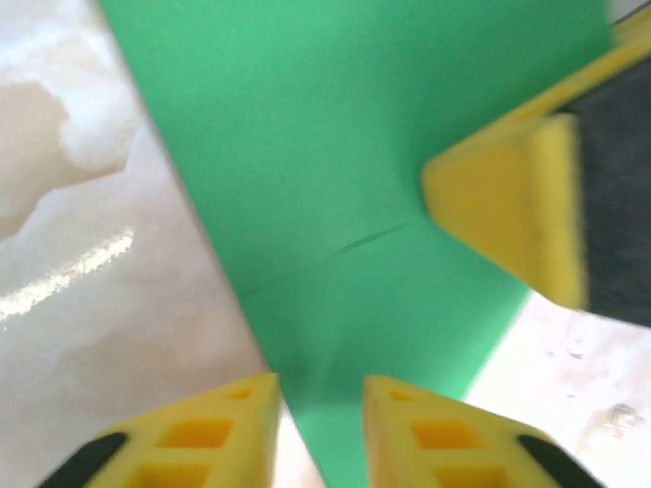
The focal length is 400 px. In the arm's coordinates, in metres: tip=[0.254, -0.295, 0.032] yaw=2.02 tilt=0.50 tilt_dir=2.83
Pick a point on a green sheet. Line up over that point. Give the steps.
Green sheet: pixel (301, 112)
Going straight down, the gripper lands at: (301, 368)
Error right in the image ≈ -0.001 m
Error up in the image ≈ 0.066 m
Image right, in the arm's axes = (cos(yaw), sin(yaw)) = (cos(2.02), sin(2.02)) = (-0.434, 0.901)
Image up, in the arm's axes = (-sin(yaw), cos(yaw)) = (-0.901, -0.434)
Move = error right × image right + error up × image up = -0.001 × (-0.434, 0.901) + 0.066 × (-0.901, -0.434) = (-0.059, -0.030) m
New position = tip + move = (0.254, -0.295) + (-0.059, -0.030) = (0.195, -0.325) m
Distance to move = √((-0.059)² + (-0.030)²) = 0.066 m
Already lined up (within 0.02 m)? 0.066 ≥ 0.02, so no
